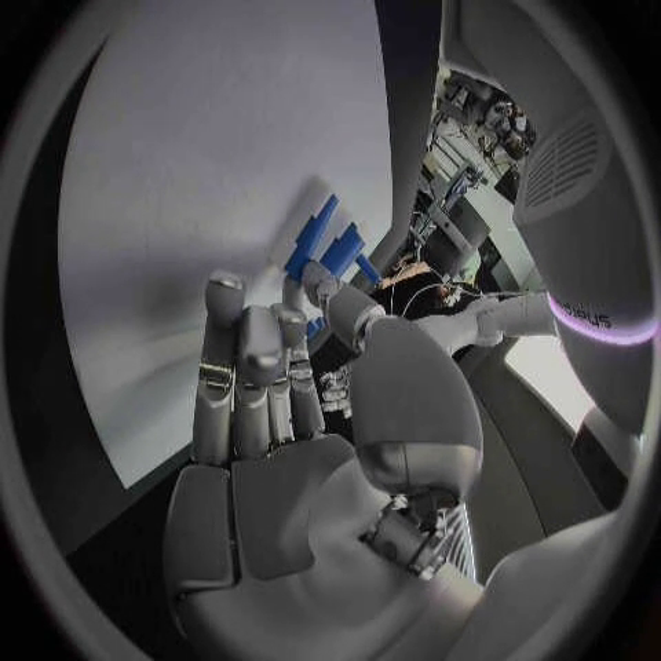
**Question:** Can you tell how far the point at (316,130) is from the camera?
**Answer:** Depth: 71 mm.

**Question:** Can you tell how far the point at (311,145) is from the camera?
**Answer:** Depth: 76 mm.

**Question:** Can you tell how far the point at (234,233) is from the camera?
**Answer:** Depth: 81 mm.

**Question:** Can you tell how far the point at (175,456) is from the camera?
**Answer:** Depth: 216 mm.

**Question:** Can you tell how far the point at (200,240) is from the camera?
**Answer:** Depth: 67 mm.

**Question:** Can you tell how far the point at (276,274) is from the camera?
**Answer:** Depth: 138 mm.

